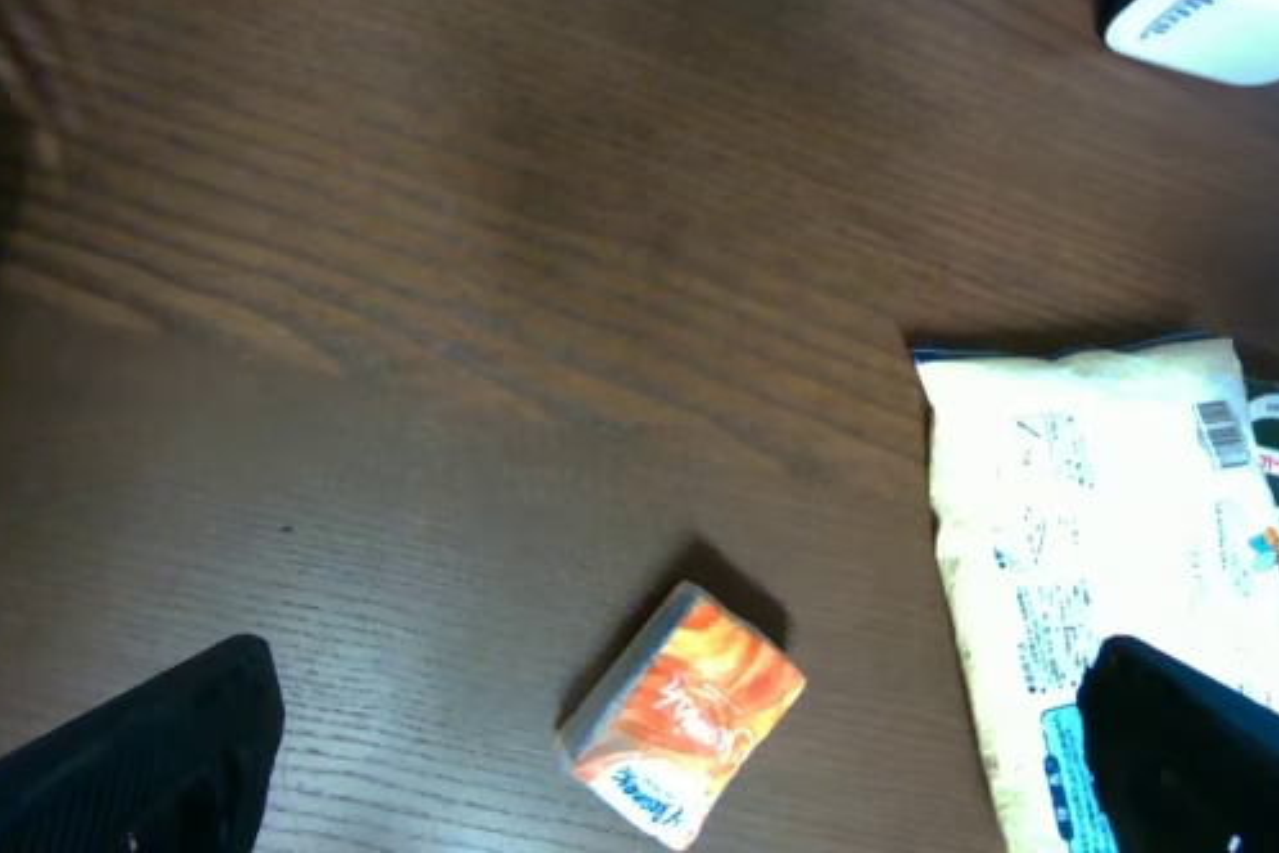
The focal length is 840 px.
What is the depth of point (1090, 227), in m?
0.339
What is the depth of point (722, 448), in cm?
30.9
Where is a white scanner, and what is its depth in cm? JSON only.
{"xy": [1241, 1], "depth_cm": 30.1}
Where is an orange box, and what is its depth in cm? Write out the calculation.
Position in the image: (699, 687)
Endpoints: (611, 803), (753, 630)
Apparent size = sqrt((753 - 611)^2 + (803 - 630)^2) = 224 px
True size ≈ 7.3 cm
Depth = focal length * true size / apparent size = 840 * 7.3 / 224 = 27.4 cm
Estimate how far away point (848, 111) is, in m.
0.319
